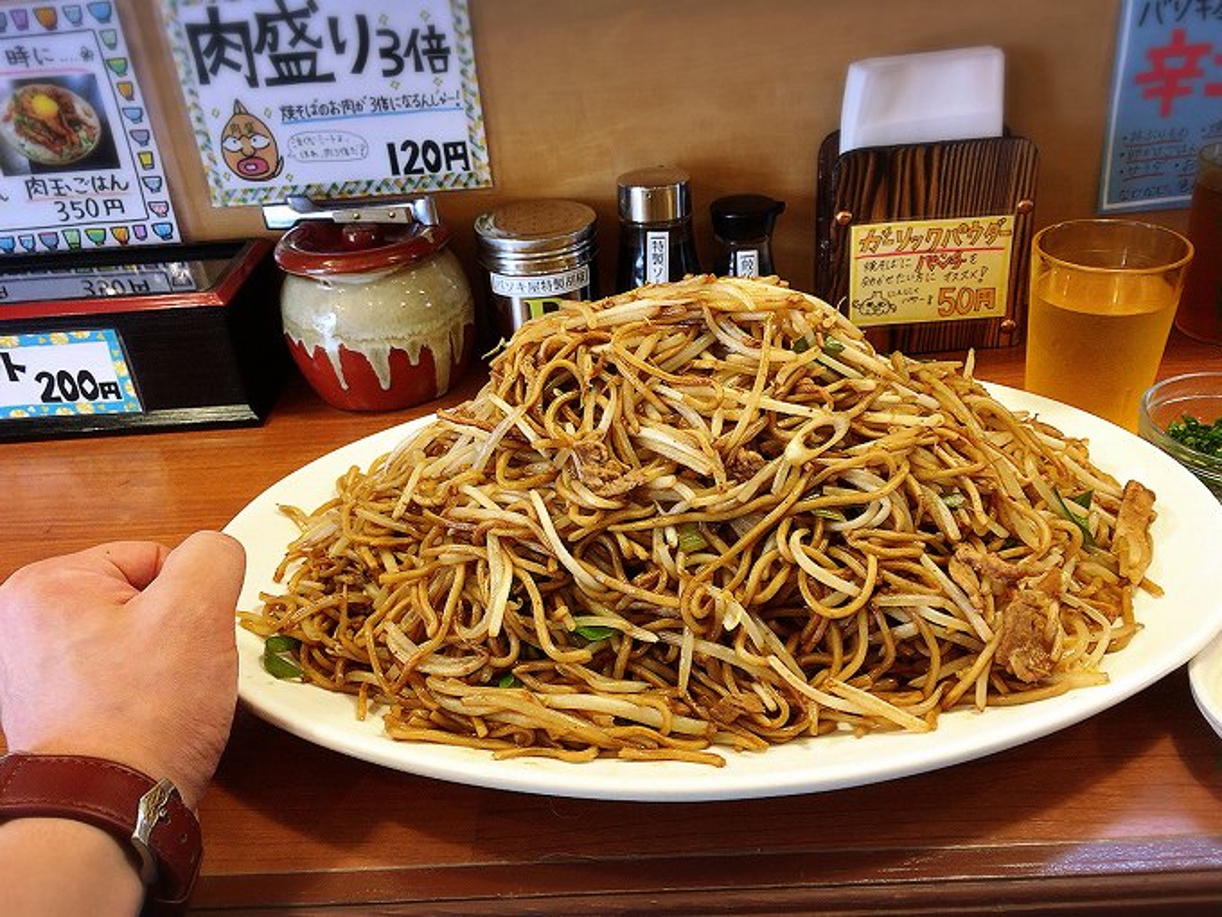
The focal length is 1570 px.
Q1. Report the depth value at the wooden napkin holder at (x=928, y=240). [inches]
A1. 29.8

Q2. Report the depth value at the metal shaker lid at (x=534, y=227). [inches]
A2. 30.3

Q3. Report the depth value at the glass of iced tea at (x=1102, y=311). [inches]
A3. 27.1

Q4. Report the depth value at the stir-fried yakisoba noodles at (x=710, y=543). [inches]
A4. 22.2

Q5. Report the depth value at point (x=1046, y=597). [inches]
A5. 22.0

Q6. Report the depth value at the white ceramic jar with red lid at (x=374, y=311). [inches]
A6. 29.8

